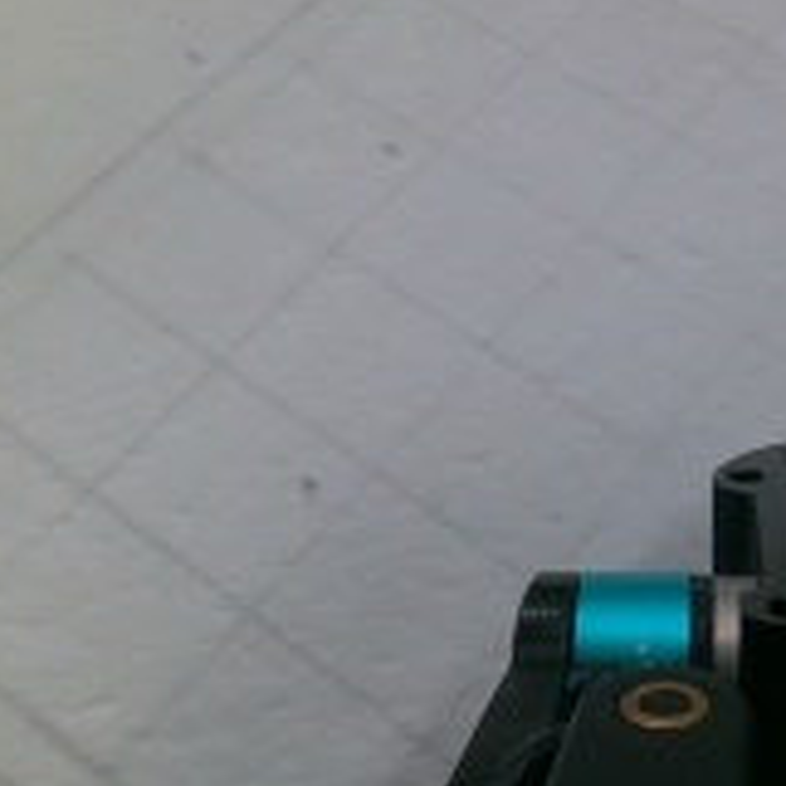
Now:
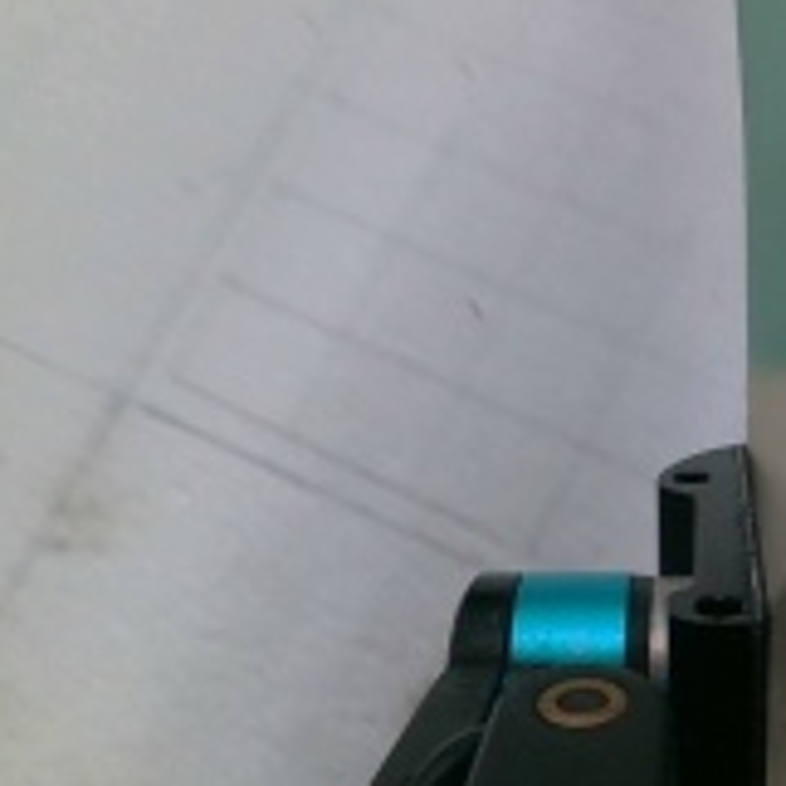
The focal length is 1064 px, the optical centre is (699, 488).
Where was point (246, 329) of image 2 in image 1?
out of view
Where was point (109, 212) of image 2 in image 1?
out of view
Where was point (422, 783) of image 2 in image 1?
on the gripper
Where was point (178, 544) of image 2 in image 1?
out of view
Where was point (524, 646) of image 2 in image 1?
on the gripper
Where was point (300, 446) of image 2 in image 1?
out of view
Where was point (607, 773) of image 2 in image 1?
on the gripper
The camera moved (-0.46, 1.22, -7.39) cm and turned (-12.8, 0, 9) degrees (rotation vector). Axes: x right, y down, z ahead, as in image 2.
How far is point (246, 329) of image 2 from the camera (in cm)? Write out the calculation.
Same point in image 1: out of view, so can't triangulate
Depth ≈ 18.7 cm
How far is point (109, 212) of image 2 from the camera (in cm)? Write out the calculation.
Same point in image 1: out of view, so can't triangulate
Depth ≈ 19.1 cm
